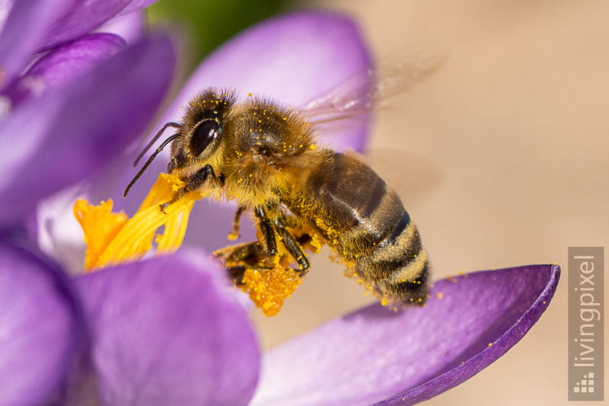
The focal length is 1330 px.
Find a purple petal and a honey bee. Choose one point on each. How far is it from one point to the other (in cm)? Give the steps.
Purple petal: pixel (411, 343), depth ≈ 5.9 cm
Honey bee: pixel (297, 190), depth ≈ 5.6 cm
Offset across the image ≈ 0.8 cm
Depth offset = 5.9 − 5.6 = 0.3 cm
Distance = √(offset across the image² + depth offset²) = √(0.8² + 0.3²) = 0.9 cm
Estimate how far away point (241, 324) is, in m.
0.04
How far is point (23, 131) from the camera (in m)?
0.04
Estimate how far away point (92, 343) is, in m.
0.04
